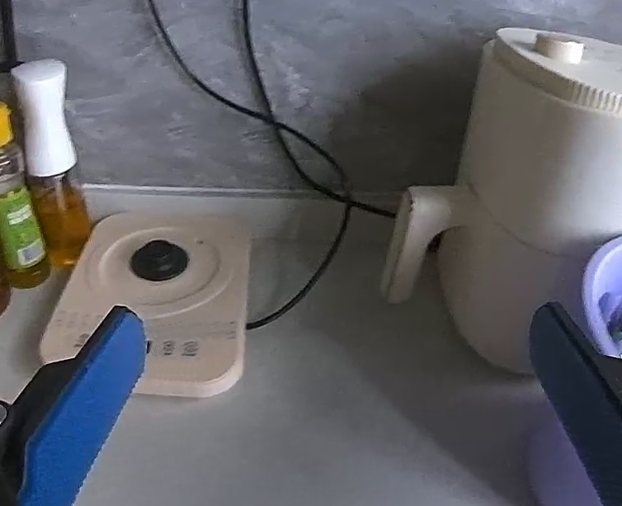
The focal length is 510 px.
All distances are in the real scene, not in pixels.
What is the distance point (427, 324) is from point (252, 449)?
0.654ft

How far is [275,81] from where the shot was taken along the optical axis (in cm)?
46.8

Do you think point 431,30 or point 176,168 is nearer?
point 431,30

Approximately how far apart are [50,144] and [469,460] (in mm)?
444

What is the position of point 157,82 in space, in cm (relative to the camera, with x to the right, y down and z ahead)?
(-15.3, -16.2, 46.2)

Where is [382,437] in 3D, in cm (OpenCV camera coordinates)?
(5.2, 14.0, 36.4)

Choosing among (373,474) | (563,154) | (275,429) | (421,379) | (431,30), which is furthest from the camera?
(431,30)

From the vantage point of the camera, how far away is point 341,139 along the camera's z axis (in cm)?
50.9

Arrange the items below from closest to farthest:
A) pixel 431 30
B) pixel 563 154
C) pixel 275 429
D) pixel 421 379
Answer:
pixel 563 154
pixel 275 429
pixel 421 379
pixel 431 30

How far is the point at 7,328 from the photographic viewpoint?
1.358 ft

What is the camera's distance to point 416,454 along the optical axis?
351 millimetres

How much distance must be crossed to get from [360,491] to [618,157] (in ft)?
0.918

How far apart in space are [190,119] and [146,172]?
0.081 metres

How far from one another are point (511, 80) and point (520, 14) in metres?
0.174

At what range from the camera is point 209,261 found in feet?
1.572

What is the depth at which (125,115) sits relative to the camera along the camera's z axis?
0.481 metres

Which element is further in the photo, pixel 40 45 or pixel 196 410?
pixel 40 45

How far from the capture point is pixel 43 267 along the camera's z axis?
464mm

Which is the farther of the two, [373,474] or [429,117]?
[429,117]

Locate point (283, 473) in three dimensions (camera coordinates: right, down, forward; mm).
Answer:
(-20, 157, 336)

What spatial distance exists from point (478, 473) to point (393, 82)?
36.2 centimetres

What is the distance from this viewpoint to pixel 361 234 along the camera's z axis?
21.81 inches

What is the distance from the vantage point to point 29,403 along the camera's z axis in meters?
0.077
